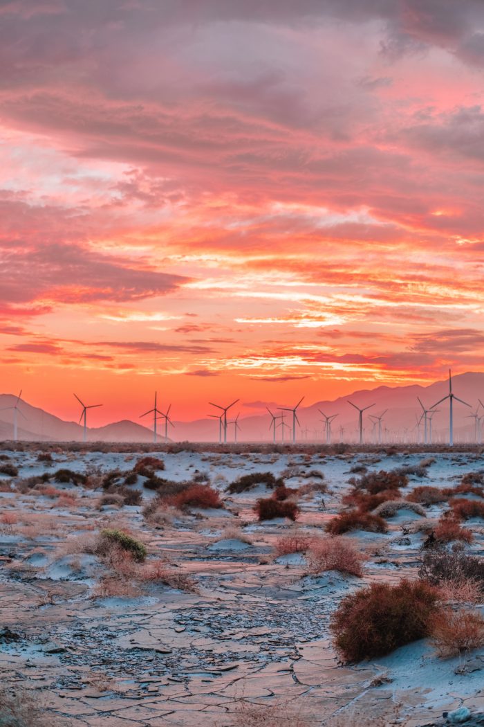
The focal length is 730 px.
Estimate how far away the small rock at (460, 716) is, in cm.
705.1
